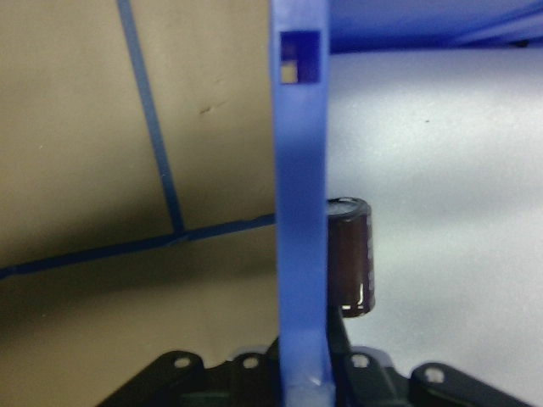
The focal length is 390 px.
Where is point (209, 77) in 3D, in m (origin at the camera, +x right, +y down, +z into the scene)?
(-0.053, -0.103, 0.321)

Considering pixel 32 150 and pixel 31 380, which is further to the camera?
pixel 31 380

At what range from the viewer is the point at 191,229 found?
34.9 centimetres

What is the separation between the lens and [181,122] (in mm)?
328

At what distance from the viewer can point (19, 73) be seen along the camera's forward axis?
314 millimetres

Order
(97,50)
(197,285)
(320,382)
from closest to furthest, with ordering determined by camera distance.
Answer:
(320,382) → (97,50) → (197,285)

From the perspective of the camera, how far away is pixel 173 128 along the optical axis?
0.329m

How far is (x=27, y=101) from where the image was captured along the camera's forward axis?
319 millimetres

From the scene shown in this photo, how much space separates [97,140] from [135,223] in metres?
0.077

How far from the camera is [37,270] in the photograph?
35.2 cm

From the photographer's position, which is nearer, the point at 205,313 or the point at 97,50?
the point at 97,50

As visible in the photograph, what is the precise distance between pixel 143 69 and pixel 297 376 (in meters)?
0.286

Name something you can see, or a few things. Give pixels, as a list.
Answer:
- gripped wall (302,203)

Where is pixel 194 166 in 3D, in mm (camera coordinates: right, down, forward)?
(-69, -32, 337)

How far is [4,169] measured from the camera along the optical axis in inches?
13.02

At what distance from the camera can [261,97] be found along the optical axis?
12.85 inches

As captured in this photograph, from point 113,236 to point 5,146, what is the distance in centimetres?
11.4

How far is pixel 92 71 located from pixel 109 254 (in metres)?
0.156
